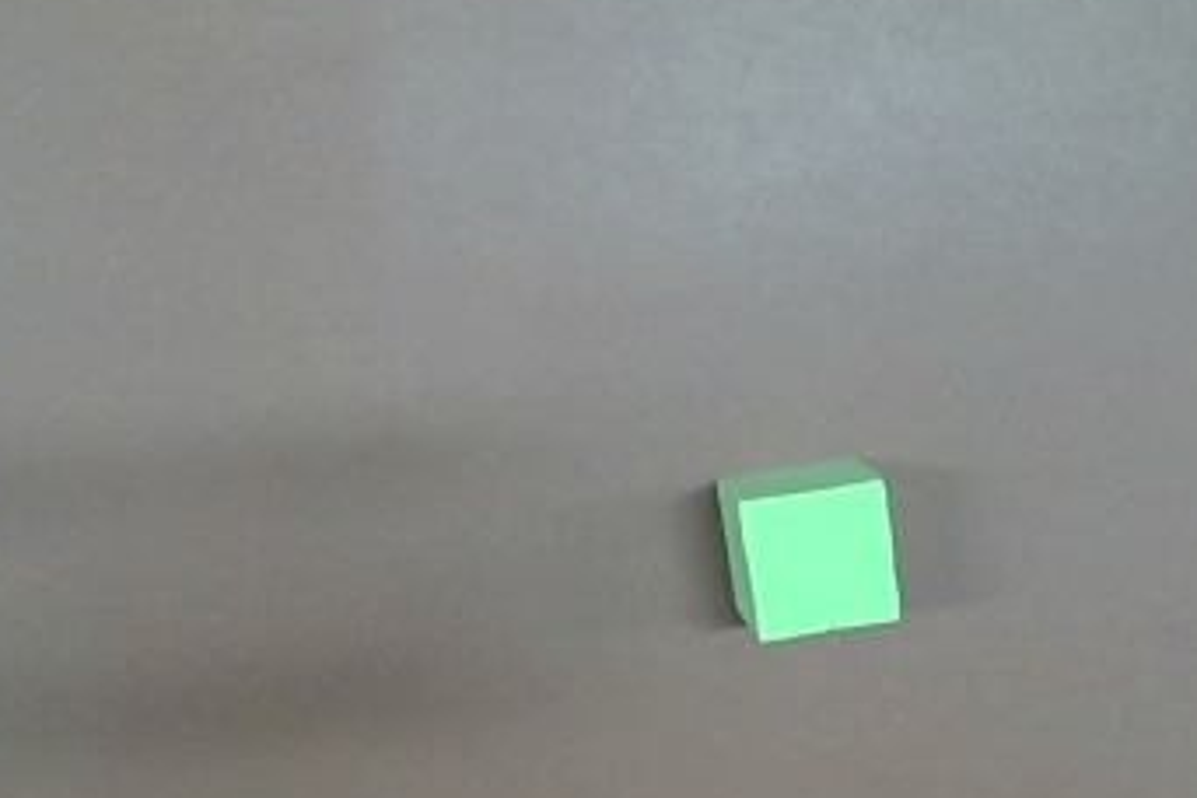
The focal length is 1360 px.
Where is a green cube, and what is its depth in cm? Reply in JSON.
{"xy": [810, 530], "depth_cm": 54.1}
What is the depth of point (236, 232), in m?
0.57
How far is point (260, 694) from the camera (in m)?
0.62
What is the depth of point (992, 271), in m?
0.57
